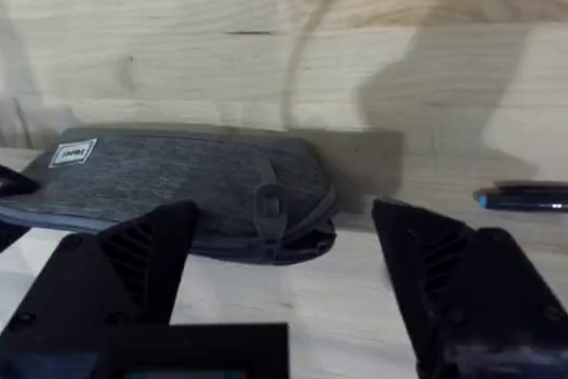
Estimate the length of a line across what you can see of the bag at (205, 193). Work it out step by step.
True size ~ 19.6 cm
Opposite edges: (38, 181), (335, 203)
Size in the image = sqrt((335 - 38)**2 + (203 - 181)**2) = 298 px
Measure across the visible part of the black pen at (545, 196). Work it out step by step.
True size ~ 1.8 cm
Opposite edges: (545, 211), (546, 181)
Size in the image = sqrt((546 - 545)**2 + (211 - 181)**2) = 30 px
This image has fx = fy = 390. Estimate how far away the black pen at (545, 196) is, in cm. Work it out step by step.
Depth = focal length * true size / size in the image = 390 * 1.8 / 30 = 23.4 cm
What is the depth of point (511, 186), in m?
0.24
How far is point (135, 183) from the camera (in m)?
0.23
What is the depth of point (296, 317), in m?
0.32
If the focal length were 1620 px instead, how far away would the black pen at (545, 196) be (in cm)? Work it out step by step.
Depth = focal length * true size / size in the image = 1620 * 1.8 / 30 = 97.2 cm
